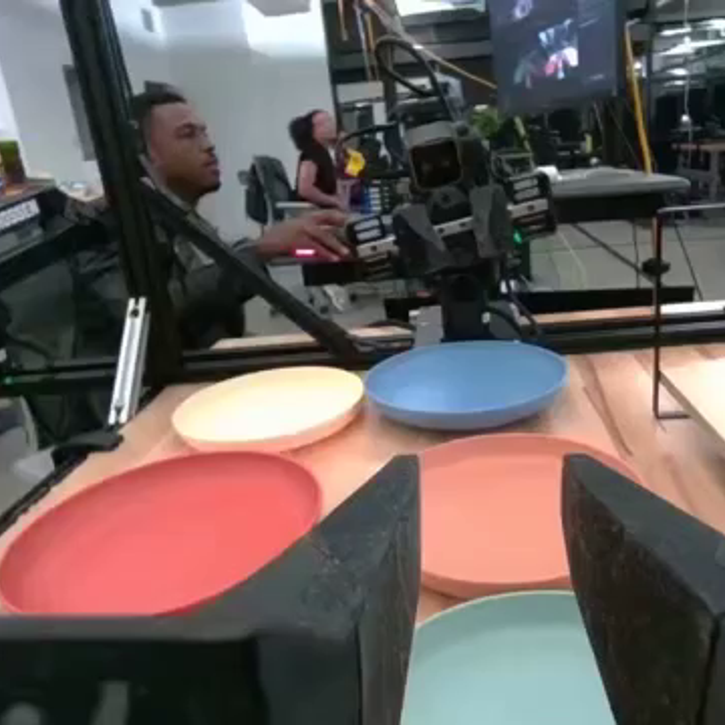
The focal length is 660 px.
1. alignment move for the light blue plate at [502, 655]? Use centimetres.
2.1 cm right, 19.7 cm down
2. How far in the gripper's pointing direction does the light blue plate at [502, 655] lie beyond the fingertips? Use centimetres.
16.2 cm
